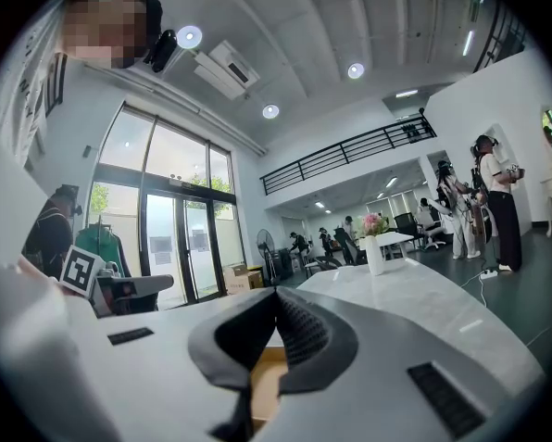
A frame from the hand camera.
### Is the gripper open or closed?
It looks partly open.

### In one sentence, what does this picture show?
It shows a wide-angle view past a gripper's dark jaws into a bright indoor workspace with people, a pale table and a vase of pink flowers.

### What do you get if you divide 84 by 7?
Dividing 84 by 7 gives 12.

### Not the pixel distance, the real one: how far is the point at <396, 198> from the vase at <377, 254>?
About 7.22 metres.

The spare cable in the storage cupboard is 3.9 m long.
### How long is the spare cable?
3.9 m

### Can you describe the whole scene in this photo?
The photo shows a bright, high-ceilinged room with tall glass doors, white walls and a balcony with a dark railing. Several people are standing around the room, and a white vase with pink flowers sits on a pale table. Dark gripper jaws are in the foreground.

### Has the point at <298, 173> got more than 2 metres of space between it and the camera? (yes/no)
Yes.

